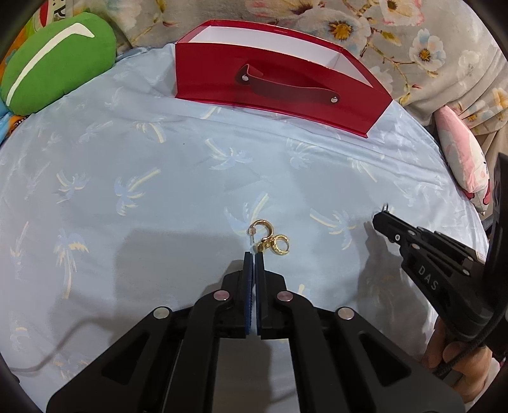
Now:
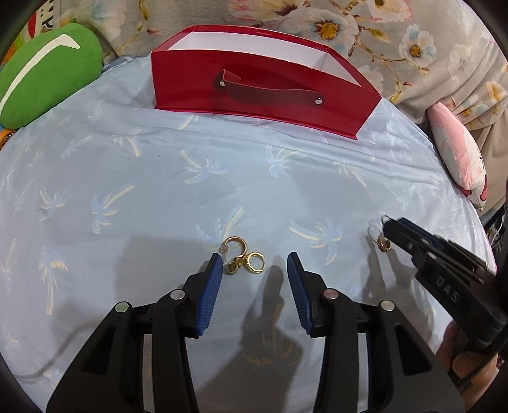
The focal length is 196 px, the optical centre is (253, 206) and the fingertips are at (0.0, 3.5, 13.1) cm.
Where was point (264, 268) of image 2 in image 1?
[289, 249]
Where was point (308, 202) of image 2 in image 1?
[325, 192]
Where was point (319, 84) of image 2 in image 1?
[334, 84]
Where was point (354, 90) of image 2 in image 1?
[366, 91]
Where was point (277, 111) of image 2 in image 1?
[295, 107]
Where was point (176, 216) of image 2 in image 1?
[204, 200]
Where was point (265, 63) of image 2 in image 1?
[285, 60]
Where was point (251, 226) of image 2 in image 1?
[276, 211]
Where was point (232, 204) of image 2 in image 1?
[258, 191]
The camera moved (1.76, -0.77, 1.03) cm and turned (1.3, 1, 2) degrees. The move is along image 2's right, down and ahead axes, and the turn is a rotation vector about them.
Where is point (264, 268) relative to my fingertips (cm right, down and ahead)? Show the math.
Same point in image 1: (289, 249)
Lens distortion: small
With the camera's turn undone = (289, 249) rotated by (-1.3, -1, -2) degrees = (287, 252)
Parallax in x = 287 - 264 = 23 px
Pixels from centre = 287 - 253 = 34 px
Depth = (focal length * move right - pixels from centre * move ahead) / parallax = (196 * 1.76 - 34 * 1.03) / 23 = (344.96 - 35.02) / 23 = 309.94 / 23 = 13.5 cm
Right of the camera = (x - centre x) * depth / focal length = (264 - 253) * 13.5 / 196 = 0.8 cm
Down from the camera = (y - centre y) * depth / focal length = (268 - 206) * 13.5 / 196 = 4.3 cm
From the fingertips = (right, down, depth) - fingertips = (0.8, 4.3, 13.5) - (0.0, 3.5, 13.1) = (0.8, 0.8, 0.4) cm
Between the fingers? maybe
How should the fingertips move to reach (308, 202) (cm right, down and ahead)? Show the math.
Same point in image 1: (325, 192)
Lens distortion: too large to triangulate
Estimated depth ~ 17.8 cm
Right of the camera = (x - centre x) * depth / focal length = (308 - 253) * 17.8 / 196 = 5.0 cm
Down from the camera = (y - centre y) * depth / focal length = (202 - 206) * 17.8 / 196 = -0.4 cm
From the fingertips = (right, down, depth) - fingertips = (5.0, -0.4, 17.8) - (0.0, 3.5, 13.1) = (5.0, -3.9, 4.7) cm
Between the fingers? no
